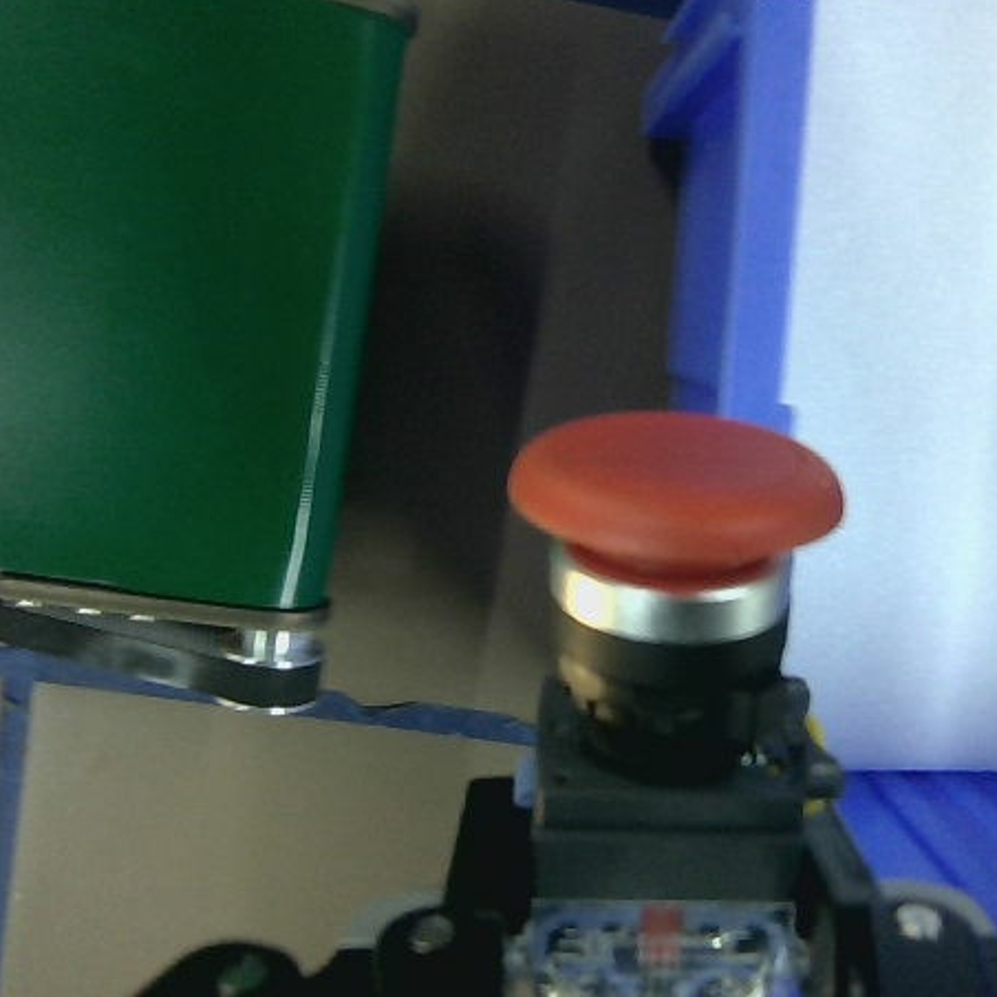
> Please tell me how far I should go up or down in the gripper's own frame to center on the red button.
Around 5.8 centimeters up, I think.
> What depth does the camera see the red button at?
It's roughly 12.1 centimeters from the lens.
